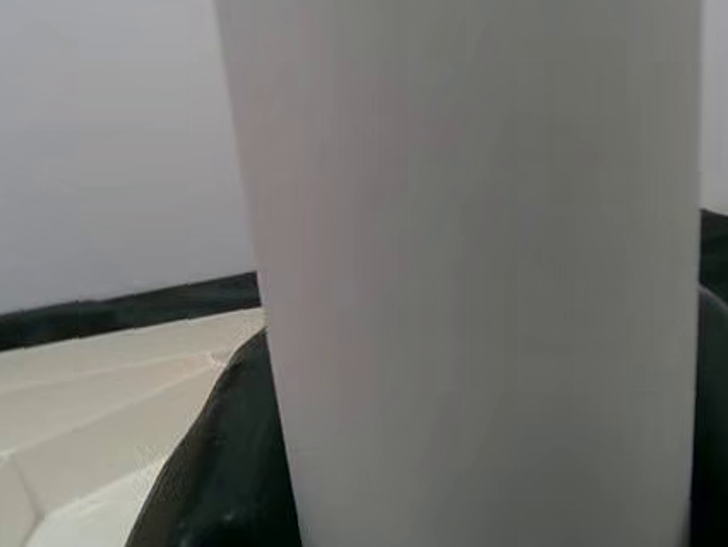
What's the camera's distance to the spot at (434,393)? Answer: 5.4 centimetres from the camera.
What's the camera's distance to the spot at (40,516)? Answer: It's about 30.7 centimetres away.
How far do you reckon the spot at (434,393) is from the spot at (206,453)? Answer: About 2.3 centimetres, straight-line.
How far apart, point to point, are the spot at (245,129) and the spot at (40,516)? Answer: 30.1 centimetres or so.
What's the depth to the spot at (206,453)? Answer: Somewhere near 6.4 centimetres.
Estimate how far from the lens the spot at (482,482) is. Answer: Roughly 5.5 centimetres.
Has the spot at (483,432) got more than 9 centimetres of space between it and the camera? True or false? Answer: false
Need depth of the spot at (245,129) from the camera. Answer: 5.9 centimetres.
